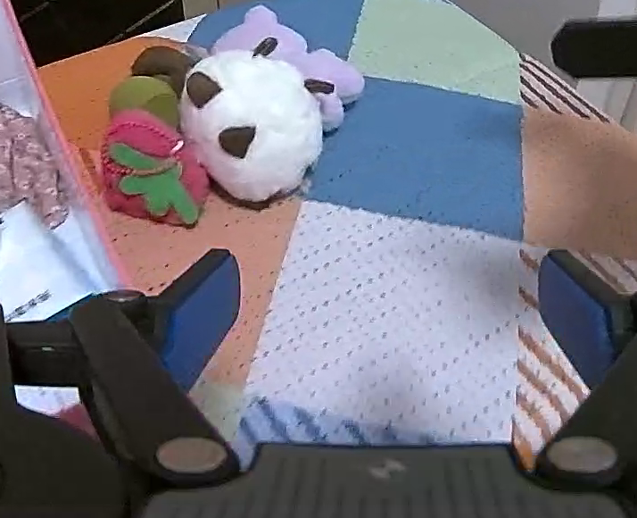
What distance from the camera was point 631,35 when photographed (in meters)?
0.166

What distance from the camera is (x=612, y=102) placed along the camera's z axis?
104.7cm

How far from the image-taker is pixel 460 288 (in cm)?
34.3

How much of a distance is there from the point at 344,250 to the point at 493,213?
0.293 ft

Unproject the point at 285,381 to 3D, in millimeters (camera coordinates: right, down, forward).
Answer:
(-16, 58, 312)

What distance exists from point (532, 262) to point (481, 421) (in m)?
0.102

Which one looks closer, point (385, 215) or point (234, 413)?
point (234, 413)

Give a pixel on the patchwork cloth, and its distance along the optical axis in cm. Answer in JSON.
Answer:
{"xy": [401, 322], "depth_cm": 33.1}

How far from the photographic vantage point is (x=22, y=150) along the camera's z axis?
363mm

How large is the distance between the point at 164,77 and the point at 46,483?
367 millimetres

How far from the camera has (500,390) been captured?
0.305 meters

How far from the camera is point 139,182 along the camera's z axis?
13.43 inches

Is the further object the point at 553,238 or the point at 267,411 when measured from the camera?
the point at 553,238

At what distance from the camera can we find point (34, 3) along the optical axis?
828mm

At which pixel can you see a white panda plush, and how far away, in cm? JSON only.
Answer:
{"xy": [249, 127], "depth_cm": 33.6}

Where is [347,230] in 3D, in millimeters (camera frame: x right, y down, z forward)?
(16, -16, 368)

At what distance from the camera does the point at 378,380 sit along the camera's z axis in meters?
0.312

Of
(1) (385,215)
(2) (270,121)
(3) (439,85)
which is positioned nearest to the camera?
(2) (270,121)

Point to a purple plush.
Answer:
(304,64)

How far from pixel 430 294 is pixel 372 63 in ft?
0.647
